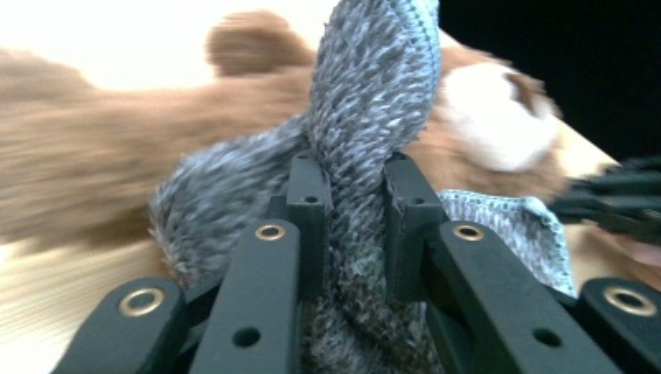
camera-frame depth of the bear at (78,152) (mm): 231
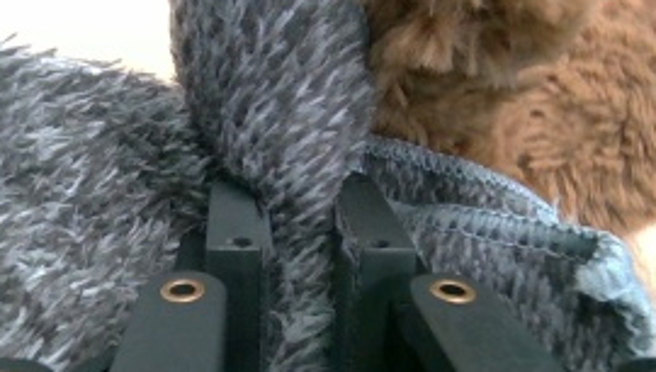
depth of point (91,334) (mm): 92
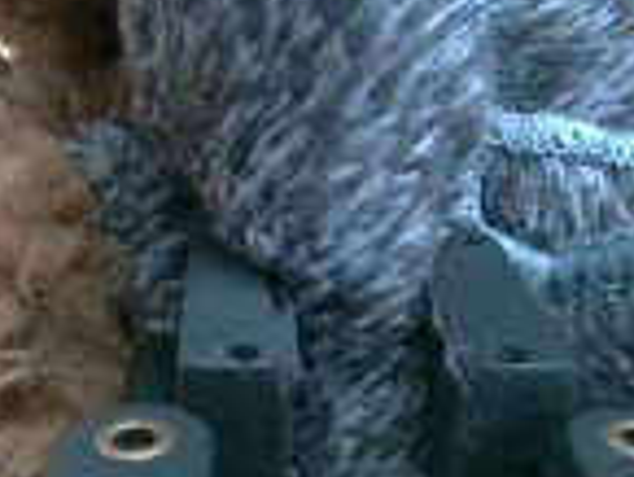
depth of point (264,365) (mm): 82
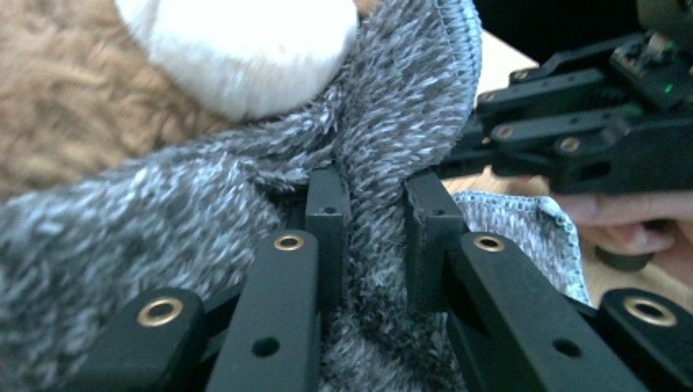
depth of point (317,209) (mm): 79
